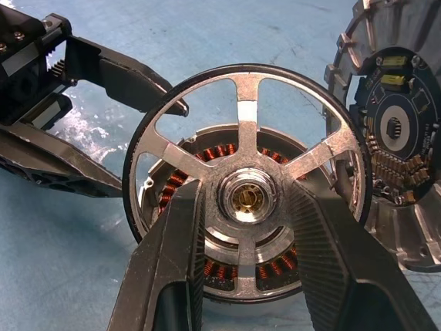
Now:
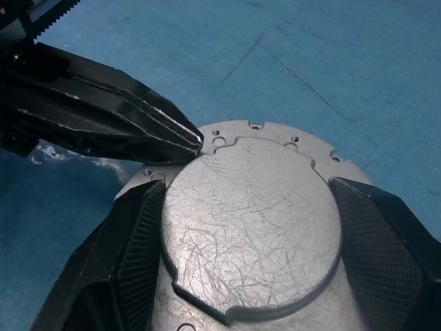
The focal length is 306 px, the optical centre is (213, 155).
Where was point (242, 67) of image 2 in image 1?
hidden
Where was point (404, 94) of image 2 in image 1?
hidden
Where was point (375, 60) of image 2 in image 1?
hidden
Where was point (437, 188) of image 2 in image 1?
hidden
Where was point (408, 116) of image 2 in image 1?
hidden
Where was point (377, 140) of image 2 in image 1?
hidden
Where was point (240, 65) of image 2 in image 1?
hidden
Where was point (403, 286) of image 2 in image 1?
on the gripper
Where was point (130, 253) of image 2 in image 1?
on the gripper
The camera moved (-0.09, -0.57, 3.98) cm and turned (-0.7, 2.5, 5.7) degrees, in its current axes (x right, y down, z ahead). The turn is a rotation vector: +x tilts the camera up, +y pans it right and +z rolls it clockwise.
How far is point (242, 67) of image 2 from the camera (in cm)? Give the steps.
Match in image 1: hidden, so can't triangulate
Depth by eye ≈ 19.5 cm
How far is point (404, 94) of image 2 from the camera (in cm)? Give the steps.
Match in image 1: hidden, so can't triangulate
Depth by eye ≈ 17.2 cm
